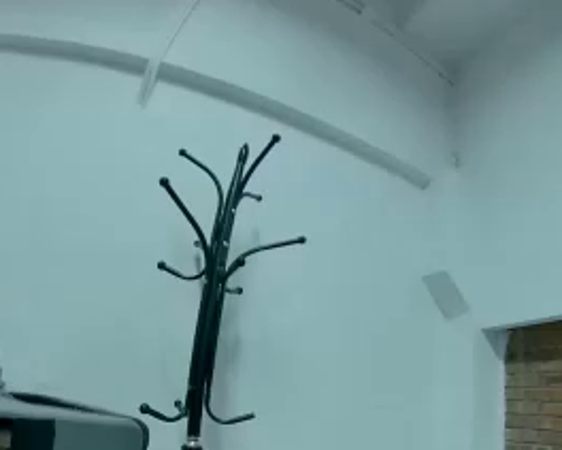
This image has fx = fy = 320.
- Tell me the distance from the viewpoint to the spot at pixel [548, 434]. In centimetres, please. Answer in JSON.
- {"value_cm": 68.7}
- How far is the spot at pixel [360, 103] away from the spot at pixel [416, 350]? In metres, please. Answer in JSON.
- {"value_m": 1.054}
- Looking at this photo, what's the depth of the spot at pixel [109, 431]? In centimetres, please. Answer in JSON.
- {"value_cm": 15.0}
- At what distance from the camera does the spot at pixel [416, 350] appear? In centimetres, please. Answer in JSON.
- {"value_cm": 106.3}
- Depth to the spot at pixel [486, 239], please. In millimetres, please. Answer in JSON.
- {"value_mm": 1167}
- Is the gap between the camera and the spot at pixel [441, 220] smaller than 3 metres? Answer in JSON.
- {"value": true}
